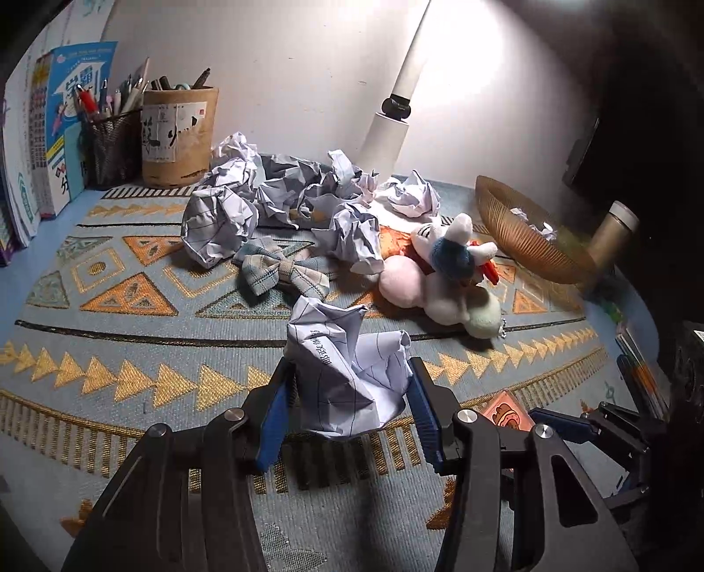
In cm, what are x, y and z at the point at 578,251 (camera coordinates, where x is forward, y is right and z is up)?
(38.0, 44.6, 8.3)

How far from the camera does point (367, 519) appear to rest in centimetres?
9.9

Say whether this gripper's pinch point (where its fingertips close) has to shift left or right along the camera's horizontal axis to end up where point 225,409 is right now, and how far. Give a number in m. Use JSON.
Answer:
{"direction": "left", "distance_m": 0.065}

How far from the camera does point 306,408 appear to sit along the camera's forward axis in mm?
109

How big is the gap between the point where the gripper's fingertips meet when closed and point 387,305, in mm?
94

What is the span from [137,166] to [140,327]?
0.269 meters

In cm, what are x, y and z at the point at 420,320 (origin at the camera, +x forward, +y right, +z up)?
(21.3, 5.8, -2.2)

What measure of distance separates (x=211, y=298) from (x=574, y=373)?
0.369 metres

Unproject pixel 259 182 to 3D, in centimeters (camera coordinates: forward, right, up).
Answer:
(23.8, -8.7, 10.9)

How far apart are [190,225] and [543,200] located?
707 millimetres

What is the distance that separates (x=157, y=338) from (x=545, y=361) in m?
0.336

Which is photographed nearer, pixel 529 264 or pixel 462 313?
pixel 462 313

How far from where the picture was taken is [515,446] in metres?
0.062

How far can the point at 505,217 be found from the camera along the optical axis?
1.016 ft

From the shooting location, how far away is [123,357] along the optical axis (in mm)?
118

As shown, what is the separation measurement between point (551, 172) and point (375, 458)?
67.1 centimetres

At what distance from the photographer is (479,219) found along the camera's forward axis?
0.445 meters

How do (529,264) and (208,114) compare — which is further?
(529,264)

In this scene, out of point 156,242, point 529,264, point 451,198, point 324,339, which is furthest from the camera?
point 451,198

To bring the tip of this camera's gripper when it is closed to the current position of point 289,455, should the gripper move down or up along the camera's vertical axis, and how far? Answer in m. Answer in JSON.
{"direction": "down", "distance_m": 0.046}

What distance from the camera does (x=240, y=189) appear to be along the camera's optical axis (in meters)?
0.236

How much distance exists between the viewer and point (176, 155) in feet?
0.755

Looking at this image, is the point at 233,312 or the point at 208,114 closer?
the point at 233,312

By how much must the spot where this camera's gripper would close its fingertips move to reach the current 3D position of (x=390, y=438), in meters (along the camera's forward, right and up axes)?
(0.006, 0.024, -0.047)

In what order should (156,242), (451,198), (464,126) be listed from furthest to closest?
1. (451,198)
2. (464,126)
3. (156,242)

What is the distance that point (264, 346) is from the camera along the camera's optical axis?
158mm

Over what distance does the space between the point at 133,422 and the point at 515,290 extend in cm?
39.5
